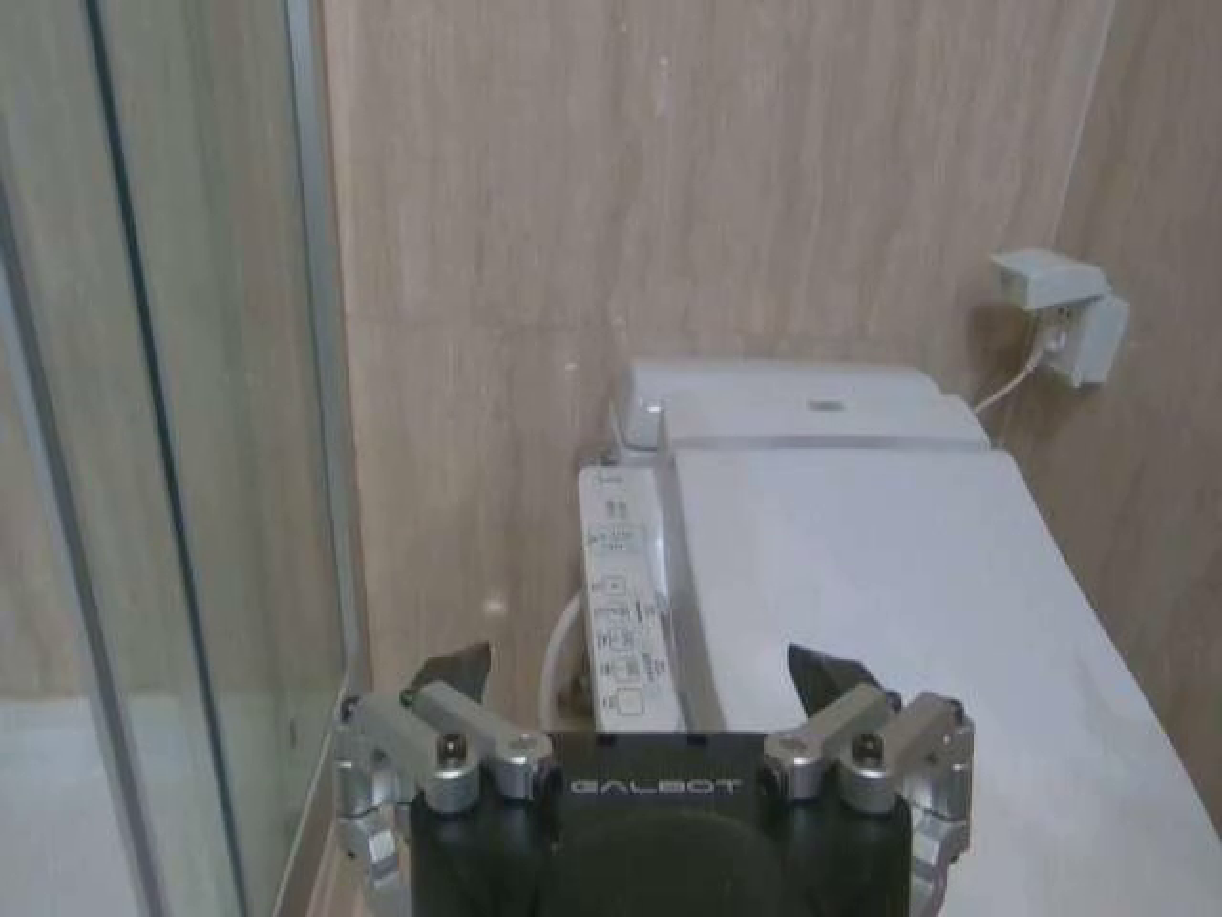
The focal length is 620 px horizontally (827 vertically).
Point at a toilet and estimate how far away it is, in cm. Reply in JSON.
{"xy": [833, 511], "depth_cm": 61.8}
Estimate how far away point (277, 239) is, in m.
0.747
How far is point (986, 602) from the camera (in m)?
0.573
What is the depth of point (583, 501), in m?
0.693
